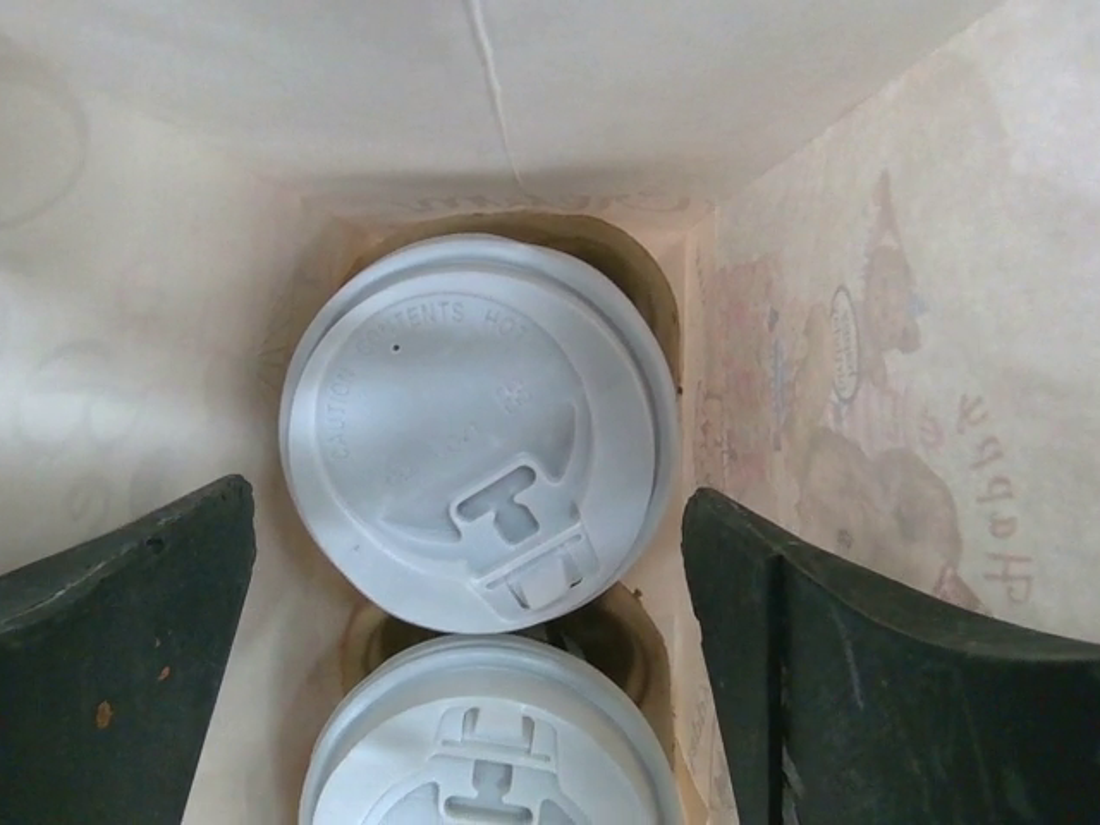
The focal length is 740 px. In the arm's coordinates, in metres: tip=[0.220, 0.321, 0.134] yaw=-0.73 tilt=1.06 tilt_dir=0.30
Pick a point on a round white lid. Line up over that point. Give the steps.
Round white lid: at (480, 394)
Spot straight below the gripper: (466, 497)
Offset right in the picture ≈ -0.001 m
Offset up in the picture ≈ 0.021 m
Picture right, in the arm's axes = (cos(yaw), sin(yaw)) = (cos(-0.73), sin(-0.73)) = (0.745, -0.667)
Picture up, in the arm's axes = (-sin(yaw), cos(yaw)) = (0.667, 0.745)
Move = offset right × picture right + offset up × picture up = -0.001 × (0.745, -0.667) + 0.021 × (0.667, 0.745) = (0.013, 0.016) m
Goal = tip + move = (0.220, 0.321) + (0.013, 0.016) = (0.233, 0.337) m
Length of the move = √(0.013² + 0.016²) = 0.021 m
Lined up before moving (within 0.02 m)? 0.021 ≥ 0.02, so no
